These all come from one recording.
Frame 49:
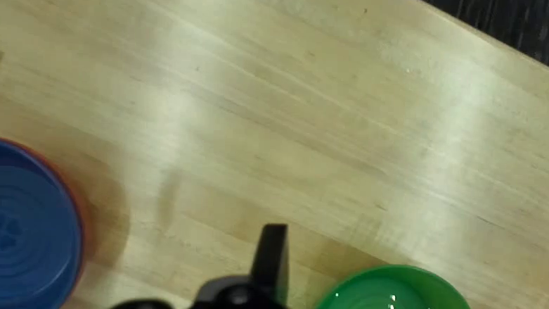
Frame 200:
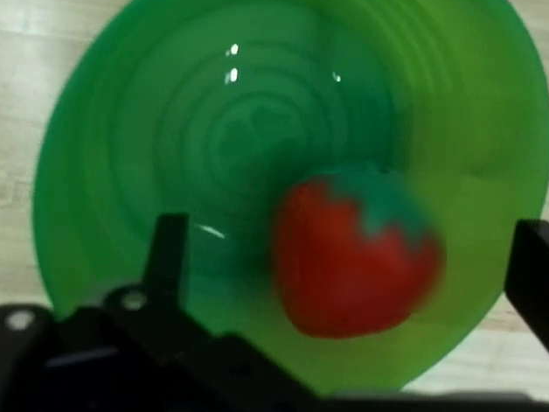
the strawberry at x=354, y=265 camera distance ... 164 millimetres.
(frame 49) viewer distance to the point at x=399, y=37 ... 363 millimetres.
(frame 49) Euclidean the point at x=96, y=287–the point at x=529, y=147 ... 322 millimetres.
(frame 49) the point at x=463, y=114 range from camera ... 363 millimetres.
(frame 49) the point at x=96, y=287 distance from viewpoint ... 361 millimetres.
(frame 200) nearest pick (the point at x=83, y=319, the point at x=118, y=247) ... The point at x=83, y=319.
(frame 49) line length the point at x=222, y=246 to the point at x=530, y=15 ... 1347 millimetres.
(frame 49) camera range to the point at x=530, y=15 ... 1388 millimetres.
